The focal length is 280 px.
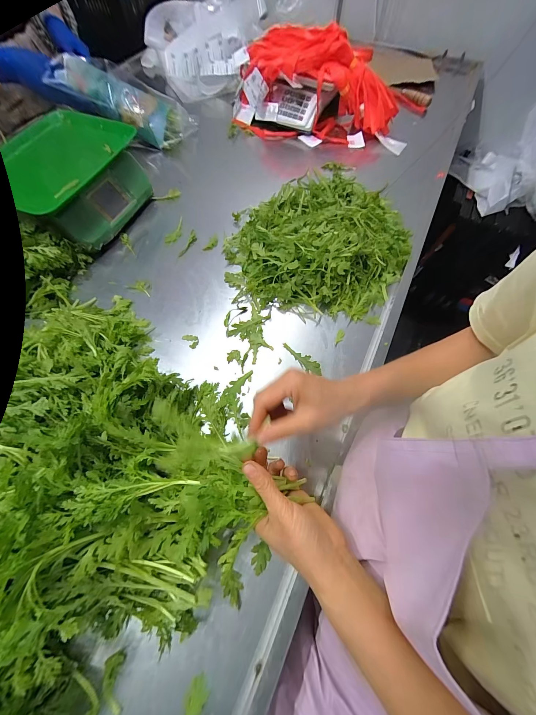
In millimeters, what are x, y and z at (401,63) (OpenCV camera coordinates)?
(387, -851, 798)

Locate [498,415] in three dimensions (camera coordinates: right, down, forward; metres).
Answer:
(0.146, 0.037, 0.175)

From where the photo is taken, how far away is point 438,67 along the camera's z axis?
0.897 metres

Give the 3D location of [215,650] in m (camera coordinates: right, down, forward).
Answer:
(-0.061, 0.338, 0.318)

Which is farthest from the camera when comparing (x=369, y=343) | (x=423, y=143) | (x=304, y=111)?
(x=423, y=143)

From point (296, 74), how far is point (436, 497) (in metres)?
0.890

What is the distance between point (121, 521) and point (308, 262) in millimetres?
473

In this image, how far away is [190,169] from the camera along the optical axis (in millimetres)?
749

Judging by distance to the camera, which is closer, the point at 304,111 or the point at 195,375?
the point at 195,375

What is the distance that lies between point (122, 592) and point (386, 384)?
36.1cm

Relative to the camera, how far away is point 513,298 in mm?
257

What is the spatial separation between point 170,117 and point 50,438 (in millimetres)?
759

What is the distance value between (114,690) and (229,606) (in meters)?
0.142

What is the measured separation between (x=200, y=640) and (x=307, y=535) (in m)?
0.219

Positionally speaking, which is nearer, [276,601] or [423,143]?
[276,601]

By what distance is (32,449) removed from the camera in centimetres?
33.9

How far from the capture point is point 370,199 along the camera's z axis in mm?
587

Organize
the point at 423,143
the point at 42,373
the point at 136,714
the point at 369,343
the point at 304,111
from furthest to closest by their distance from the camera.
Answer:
the point at 423,143, the point at 304,111, the point at 369,343, the point at 42,373, the point at 136,714

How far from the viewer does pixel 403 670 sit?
0.652ft

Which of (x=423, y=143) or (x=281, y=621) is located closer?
(x=281, y=621)

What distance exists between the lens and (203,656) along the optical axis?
0.315m

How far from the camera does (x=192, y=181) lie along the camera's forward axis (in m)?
0.774

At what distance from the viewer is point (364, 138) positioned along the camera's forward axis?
733 mm
